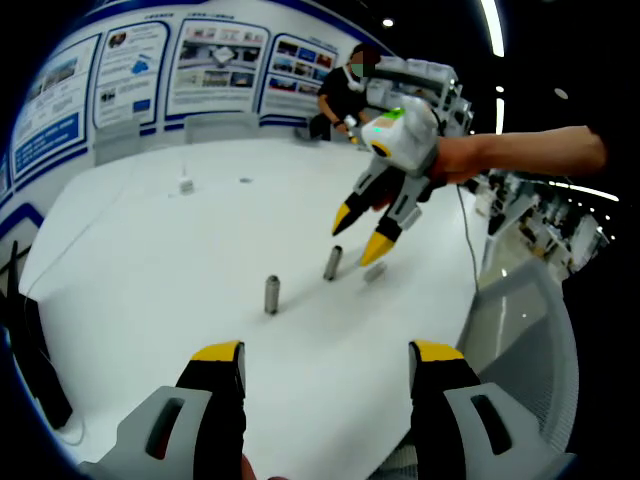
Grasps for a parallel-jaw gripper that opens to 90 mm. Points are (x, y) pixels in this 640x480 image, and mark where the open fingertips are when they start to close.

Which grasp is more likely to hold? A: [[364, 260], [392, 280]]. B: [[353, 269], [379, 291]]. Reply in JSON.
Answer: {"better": "A", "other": "slips"}

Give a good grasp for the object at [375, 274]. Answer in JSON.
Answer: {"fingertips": [[367, 264], [383, 278]]}

